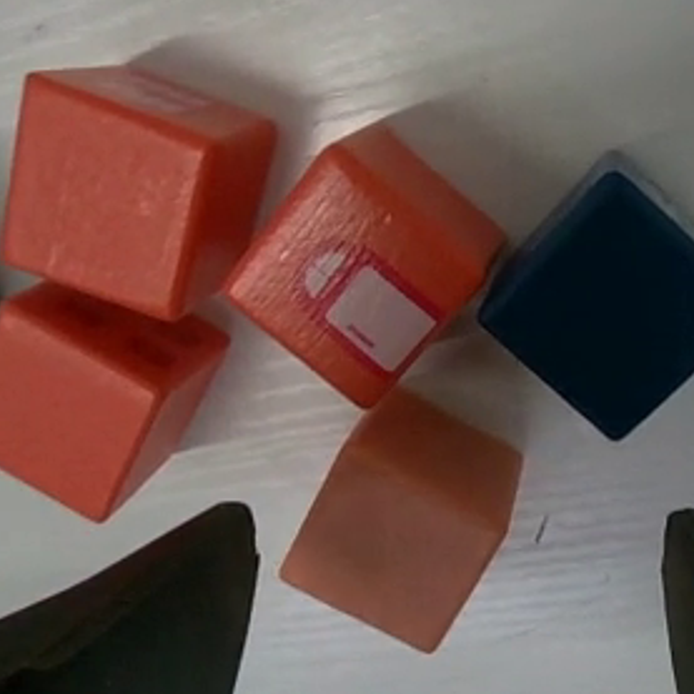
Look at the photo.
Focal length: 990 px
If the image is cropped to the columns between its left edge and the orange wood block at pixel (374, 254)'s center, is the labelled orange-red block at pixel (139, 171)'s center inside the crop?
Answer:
yes
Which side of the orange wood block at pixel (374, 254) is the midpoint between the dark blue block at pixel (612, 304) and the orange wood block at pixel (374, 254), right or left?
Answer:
right
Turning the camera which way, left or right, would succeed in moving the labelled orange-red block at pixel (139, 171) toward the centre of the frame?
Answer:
left
